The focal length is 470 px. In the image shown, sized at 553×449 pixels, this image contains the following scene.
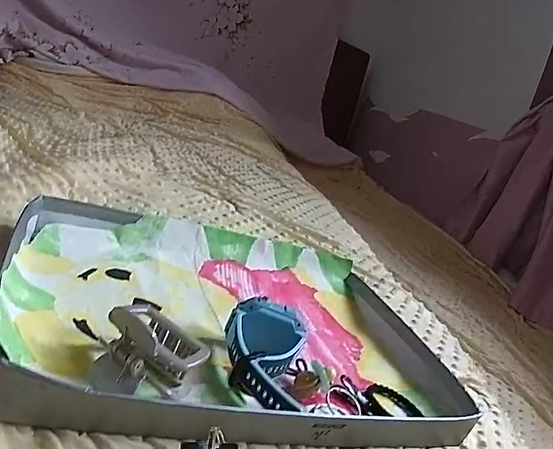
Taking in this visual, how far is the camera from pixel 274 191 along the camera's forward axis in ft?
2.88

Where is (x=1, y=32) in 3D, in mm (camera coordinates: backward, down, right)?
(-1121, -608, -743)

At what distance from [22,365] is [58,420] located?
0.108 feet

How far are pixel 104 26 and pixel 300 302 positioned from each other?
4.220ft

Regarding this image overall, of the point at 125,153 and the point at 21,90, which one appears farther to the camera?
the point at 21,90

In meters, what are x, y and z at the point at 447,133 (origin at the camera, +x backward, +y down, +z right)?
(-1.582, -0.345, 0.605)

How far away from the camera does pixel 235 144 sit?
45.07 inches

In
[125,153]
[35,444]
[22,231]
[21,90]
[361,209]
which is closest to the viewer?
[35,444]

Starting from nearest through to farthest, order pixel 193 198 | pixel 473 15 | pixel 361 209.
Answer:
1. pixel 193 198
2. pixel 361 209
3. pixel 473 15

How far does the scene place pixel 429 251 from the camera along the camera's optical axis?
1.19 meters

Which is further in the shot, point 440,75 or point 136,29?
point 440,75

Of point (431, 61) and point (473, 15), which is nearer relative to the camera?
point (473, 15)

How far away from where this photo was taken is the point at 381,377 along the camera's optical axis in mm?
388

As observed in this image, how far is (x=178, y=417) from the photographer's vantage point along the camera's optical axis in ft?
0.70

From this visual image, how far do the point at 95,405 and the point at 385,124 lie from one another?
186.2 cm

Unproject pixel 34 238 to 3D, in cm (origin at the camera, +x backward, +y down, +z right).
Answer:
(-36.4, 0.5, -20.4)

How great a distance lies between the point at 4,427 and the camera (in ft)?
0.59

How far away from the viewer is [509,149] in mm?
1237

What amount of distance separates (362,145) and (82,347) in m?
1.86

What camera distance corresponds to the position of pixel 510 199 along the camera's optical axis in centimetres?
117.3

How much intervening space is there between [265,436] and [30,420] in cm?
12.7

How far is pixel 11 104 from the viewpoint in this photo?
2.871ft

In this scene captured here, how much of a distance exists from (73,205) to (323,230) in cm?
43.9
